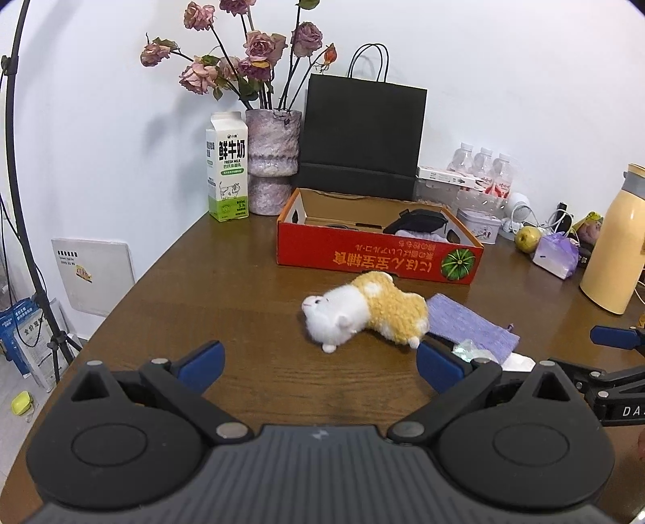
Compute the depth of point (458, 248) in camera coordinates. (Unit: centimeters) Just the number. 43.1
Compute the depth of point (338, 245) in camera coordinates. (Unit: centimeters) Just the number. 44.2
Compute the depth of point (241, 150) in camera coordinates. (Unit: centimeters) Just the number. 57.4
